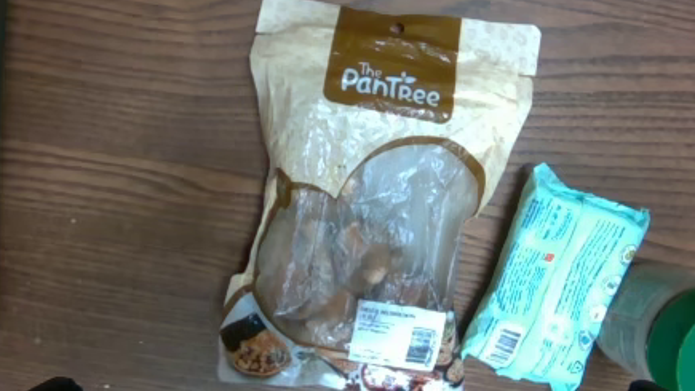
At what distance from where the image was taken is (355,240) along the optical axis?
283 millimetres

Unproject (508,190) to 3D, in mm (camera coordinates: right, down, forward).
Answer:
(98, -2, 316)

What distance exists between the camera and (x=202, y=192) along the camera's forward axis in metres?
0.31

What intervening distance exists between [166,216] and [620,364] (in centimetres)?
28.3

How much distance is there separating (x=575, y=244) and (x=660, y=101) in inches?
4.25

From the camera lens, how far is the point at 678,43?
1.044 ft

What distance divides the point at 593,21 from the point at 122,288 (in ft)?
1.07

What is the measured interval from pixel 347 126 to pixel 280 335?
123mm

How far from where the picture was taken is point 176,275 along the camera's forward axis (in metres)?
0.31

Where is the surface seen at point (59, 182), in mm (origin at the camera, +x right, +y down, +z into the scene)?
(-171, -7, 304)

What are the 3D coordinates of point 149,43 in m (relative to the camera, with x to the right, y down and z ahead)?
(-0.115, -0.087, 0.303)

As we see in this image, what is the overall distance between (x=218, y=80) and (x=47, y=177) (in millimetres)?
117

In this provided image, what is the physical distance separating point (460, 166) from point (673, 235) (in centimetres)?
15.3

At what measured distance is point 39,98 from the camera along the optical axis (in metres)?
0.30

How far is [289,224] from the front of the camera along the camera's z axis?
11.05 inches

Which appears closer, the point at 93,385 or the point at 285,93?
the point at 285,93

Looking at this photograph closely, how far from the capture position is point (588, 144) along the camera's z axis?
0.32m

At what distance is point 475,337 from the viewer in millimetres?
301

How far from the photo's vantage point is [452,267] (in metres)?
0.29

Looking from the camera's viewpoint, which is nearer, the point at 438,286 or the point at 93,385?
the point at 438,286

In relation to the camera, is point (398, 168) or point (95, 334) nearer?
point (398, 168)
